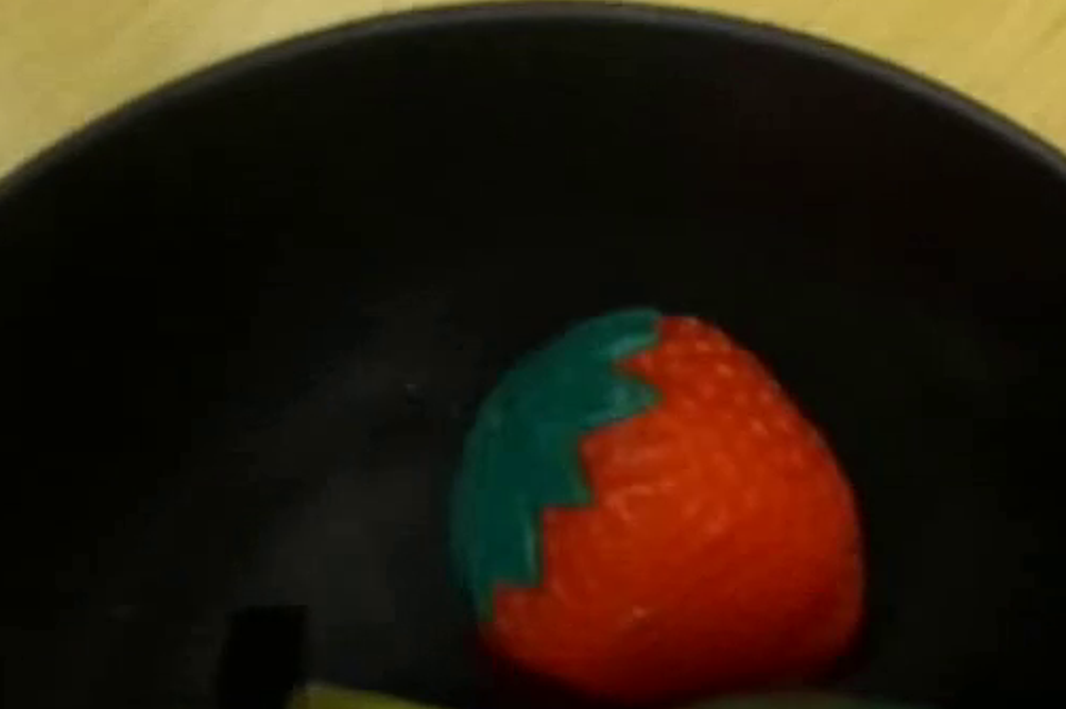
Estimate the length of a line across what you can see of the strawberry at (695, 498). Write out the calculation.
Real size ~ 4.7 cm
Endpoints: (450, 544), (840, 471)
Apparent size = sqrt((840 - 450)**2 + (544 - 471)**2) = 397 px
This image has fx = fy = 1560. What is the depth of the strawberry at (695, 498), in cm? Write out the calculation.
Depth = focal length * real size / apparent size = 1560 * 4.7 / 397 = 18.5 cm
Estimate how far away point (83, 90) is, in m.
0.203
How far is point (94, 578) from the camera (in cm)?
18.5
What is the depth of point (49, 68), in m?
0.203
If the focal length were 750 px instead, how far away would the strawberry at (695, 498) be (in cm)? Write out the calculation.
Depth = focal length * real size / apparent size = 750 * 4.7 / 397 = 8.9 cm
